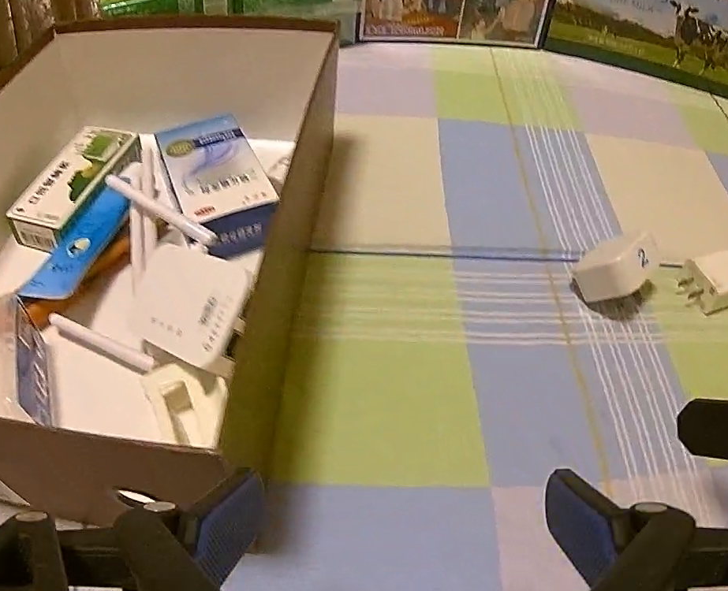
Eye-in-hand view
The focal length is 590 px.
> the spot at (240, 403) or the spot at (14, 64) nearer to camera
the spot at (240, 403)
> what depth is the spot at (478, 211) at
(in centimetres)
44.9 centimetres
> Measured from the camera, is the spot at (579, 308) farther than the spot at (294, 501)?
yes
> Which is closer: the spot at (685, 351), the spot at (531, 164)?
the spot at (685, 351)
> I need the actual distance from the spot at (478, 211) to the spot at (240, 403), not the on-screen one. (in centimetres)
29.0 centimetres
